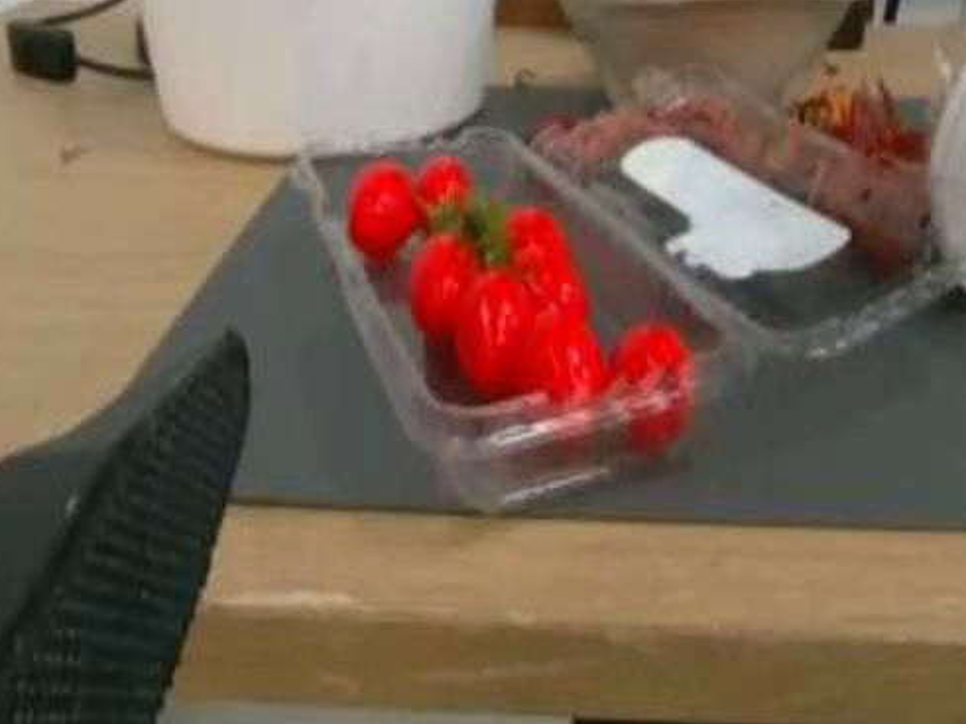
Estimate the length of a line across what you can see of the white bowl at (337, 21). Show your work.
Physical size: about 17.7 cm
Opposite edges: (144, 21), (492, 21)
Apparent size = 492 - 144 = 348 px
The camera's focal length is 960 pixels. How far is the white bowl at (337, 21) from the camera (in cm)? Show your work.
Depth = focal length * physical size / apparent size = 960 * 17.7 / 348 = 48.8 cm
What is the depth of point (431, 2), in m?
0.479
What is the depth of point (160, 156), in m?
0.489
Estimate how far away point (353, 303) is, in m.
0.277
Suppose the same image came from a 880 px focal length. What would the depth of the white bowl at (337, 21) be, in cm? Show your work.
Depth = focal length * physical size / apparent size = 880 * 17.7 / 348 = 44.8 cm
